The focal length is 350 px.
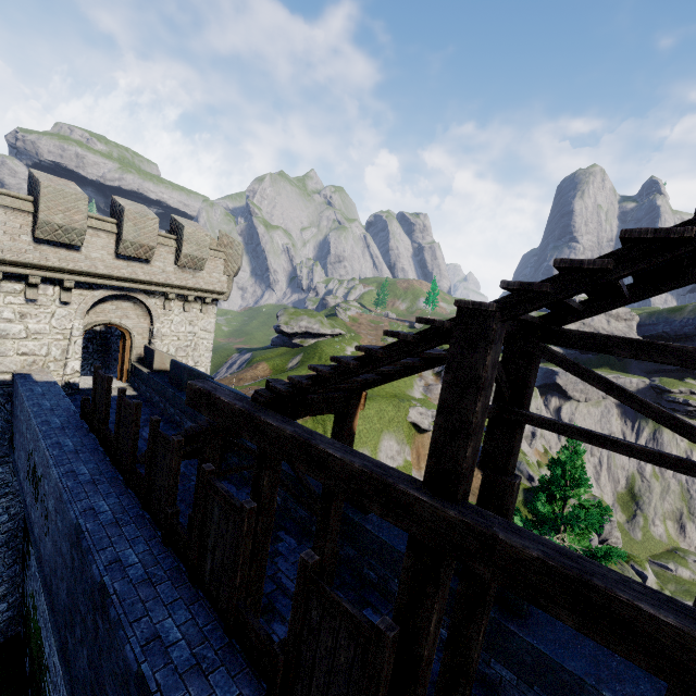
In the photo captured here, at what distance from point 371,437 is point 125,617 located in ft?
117

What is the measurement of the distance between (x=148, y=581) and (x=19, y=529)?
13.3 m

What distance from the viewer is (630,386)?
63812 millimetres

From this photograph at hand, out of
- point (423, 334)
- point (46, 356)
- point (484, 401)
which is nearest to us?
point (484, 401)

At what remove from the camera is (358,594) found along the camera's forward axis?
644 cm

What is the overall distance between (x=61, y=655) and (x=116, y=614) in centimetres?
334

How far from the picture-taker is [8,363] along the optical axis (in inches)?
485

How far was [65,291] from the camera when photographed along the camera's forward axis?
43.3 feet

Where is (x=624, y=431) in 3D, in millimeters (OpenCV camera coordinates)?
(50477, 15173, 63469)

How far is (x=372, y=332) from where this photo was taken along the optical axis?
70875 millimetres

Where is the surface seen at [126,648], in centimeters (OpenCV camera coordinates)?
(-250, 339, 393)

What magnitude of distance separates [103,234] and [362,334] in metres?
55.5

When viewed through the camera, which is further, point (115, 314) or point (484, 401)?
point (115, 314)

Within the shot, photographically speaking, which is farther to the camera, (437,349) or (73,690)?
(73,690)

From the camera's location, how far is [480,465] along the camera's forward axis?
4242mm

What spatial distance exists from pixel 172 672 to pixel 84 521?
3200 millimetres

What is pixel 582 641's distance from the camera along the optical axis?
494 cm

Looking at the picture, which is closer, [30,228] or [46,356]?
[30,228]

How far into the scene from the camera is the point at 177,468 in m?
5.46

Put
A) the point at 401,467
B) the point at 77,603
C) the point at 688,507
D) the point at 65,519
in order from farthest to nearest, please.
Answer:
the point at 688,507 > the point at 401,467 > the point at 65,519 > the point at 77,603

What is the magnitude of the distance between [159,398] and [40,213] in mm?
7315

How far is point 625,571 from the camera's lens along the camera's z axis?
3116cm

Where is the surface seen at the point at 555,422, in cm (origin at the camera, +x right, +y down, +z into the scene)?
(216, 78, 363)
